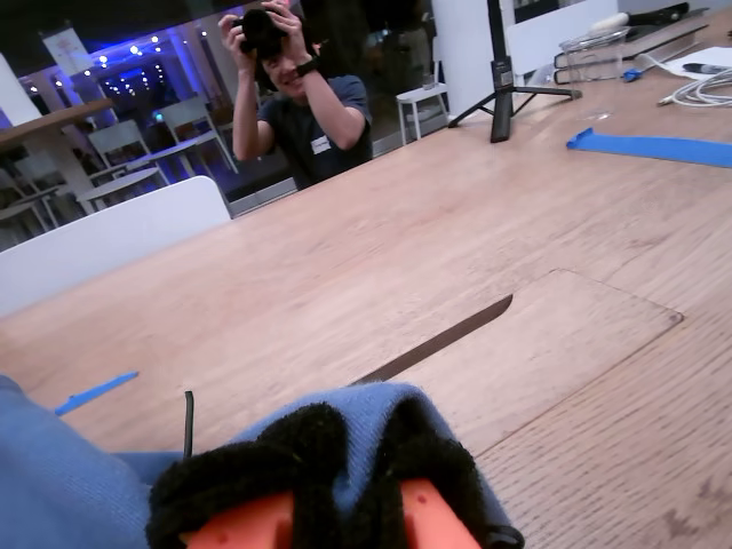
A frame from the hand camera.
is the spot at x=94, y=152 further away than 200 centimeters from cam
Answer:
Yes.
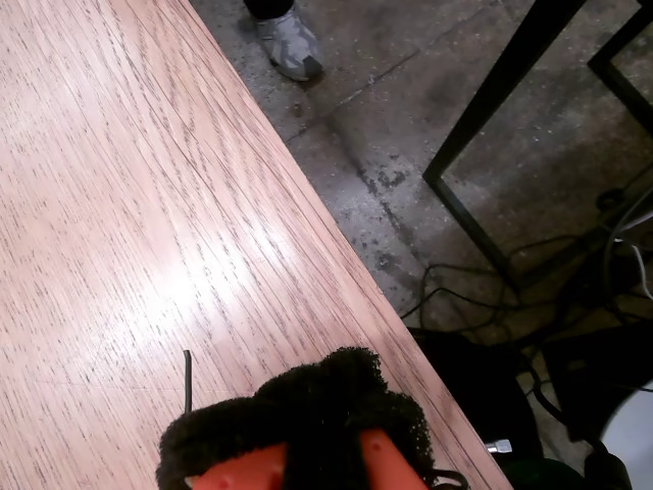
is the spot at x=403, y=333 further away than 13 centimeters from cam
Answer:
No.
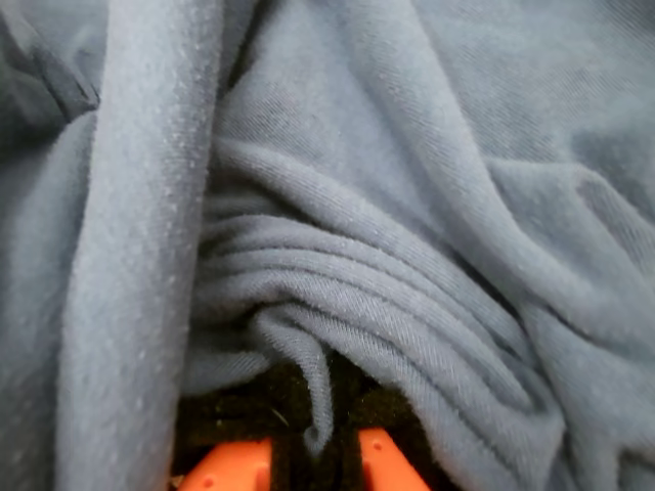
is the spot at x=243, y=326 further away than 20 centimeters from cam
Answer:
No.
